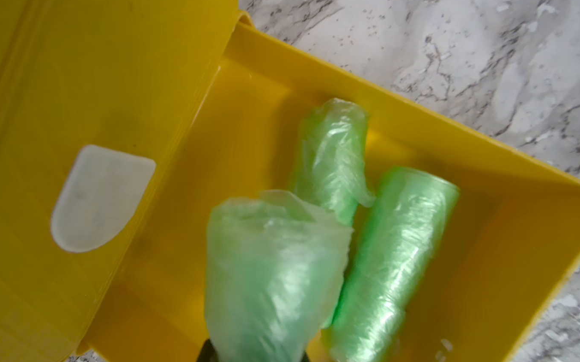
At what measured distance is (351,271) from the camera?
16.1 centimetres

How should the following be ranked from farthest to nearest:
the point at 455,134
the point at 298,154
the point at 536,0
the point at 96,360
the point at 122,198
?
1. the point at 96,360
2. the point at 536,0
3. the point at 298,154
4. the point at 455,134
5. the point at 122,198

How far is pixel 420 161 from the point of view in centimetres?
18.4

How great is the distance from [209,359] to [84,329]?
0.117 metres

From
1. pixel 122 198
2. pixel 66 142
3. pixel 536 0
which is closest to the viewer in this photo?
pixel 66 142

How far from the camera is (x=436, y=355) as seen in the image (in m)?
0.150

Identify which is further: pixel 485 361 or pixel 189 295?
pixel 189 295

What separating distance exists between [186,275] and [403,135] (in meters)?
0.167

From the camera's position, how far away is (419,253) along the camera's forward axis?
5.98 inches

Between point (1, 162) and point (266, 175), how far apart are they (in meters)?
0.146

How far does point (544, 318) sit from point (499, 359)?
0.090 m

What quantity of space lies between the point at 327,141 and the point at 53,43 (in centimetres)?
11.8

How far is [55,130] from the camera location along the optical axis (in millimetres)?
73

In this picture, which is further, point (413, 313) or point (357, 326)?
point (413, 313)

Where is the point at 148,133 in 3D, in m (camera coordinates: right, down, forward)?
(-0.058, -0.018, 0.110)

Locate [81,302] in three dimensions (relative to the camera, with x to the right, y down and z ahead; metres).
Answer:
(-0.098, 0.054, 0.121)

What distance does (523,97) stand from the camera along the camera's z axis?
0.187 metres

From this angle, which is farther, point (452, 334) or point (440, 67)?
point (440, 67)

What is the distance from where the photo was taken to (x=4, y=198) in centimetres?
6.8

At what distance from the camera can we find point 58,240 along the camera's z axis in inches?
3.54

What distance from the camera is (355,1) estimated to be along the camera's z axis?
0.668ft

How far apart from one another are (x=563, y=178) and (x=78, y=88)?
0.553 feet

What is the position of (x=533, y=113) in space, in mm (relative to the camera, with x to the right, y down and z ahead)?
(134, -36, 186)
